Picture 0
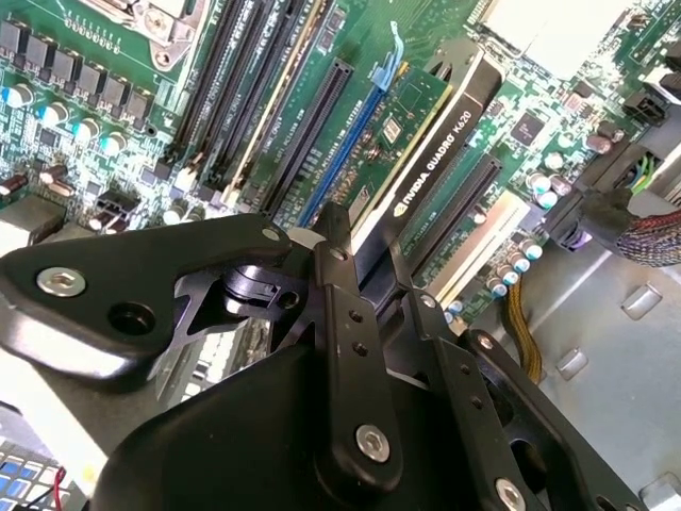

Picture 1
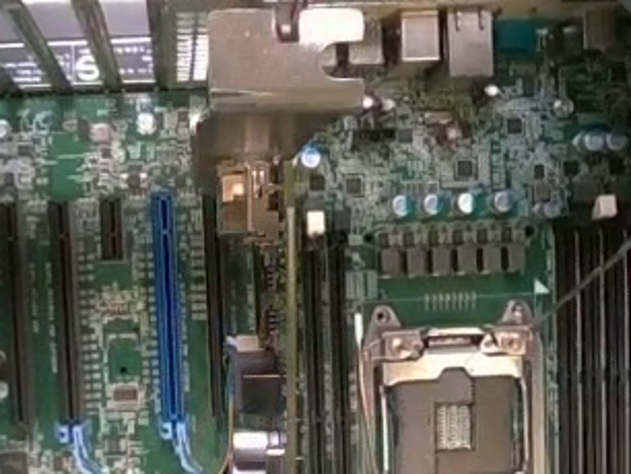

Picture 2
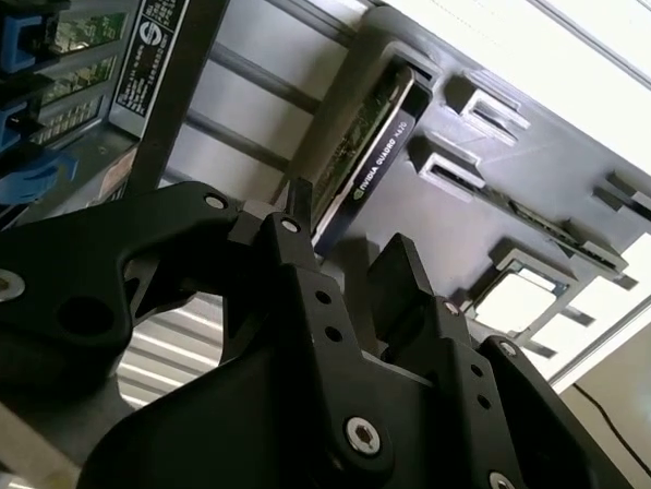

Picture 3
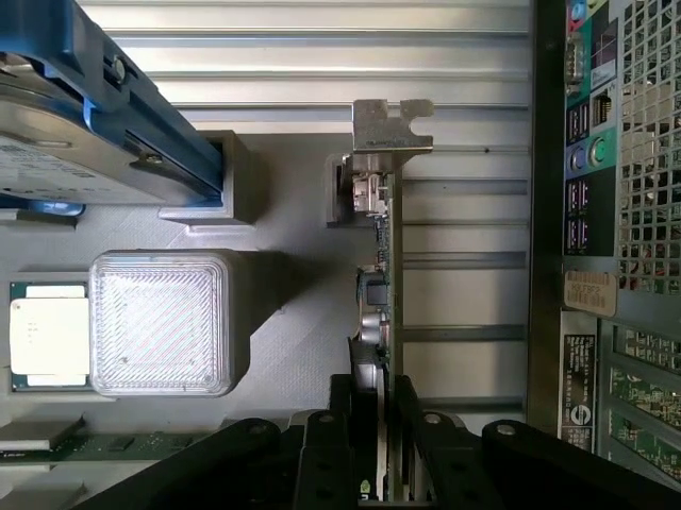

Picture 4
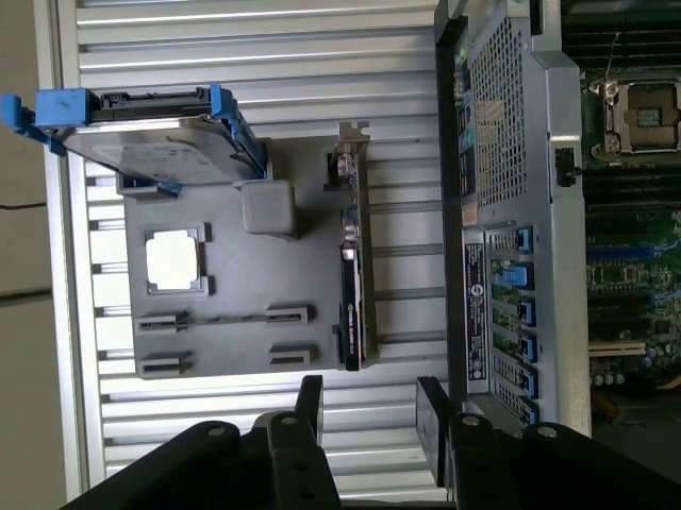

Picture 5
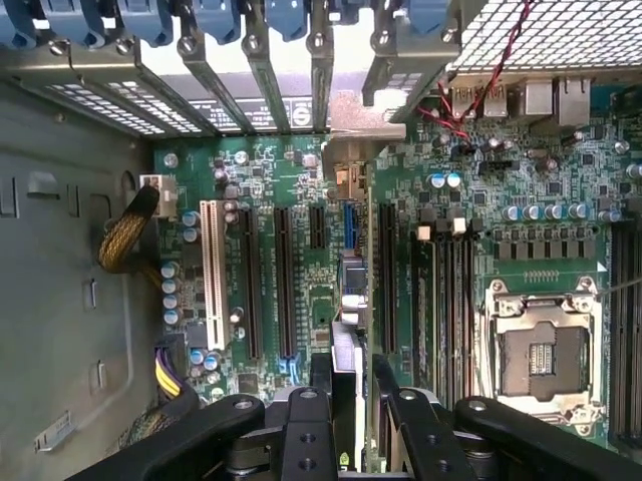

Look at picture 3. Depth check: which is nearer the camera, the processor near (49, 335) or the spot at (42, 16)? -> the spot at (42, 16)
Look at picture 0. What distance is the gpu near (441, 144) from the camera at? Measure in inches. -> about 5.0 inches
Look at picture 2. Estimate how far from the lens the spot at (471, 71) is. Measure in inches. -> about 8.8 inches
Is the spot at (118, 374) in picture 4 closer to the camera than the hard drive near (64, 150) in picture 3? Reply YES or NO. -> NO
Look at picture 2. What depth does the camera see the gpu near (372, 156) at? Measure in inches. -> about 6.7 inches
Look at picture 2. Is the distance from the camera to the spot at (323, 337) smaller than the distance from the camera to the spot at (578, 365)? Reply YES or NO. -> YES
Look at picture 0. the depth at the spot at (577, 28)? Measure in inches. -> about 6.5 inches
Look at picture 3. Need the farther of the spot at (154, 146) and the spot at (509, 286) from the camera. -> the spot at (509, 286)
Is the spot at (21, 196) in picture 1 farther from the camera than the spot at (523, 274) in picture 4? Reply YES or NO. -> YES
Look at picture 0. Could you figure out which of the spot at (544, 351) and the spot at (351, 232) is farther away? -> the spot at (544, 351)
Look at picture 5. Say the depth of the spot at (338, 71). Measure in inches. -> about 5.5 inches
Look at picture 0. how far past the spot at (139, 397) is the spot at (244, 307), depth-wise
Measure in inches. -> about 1.7 inches
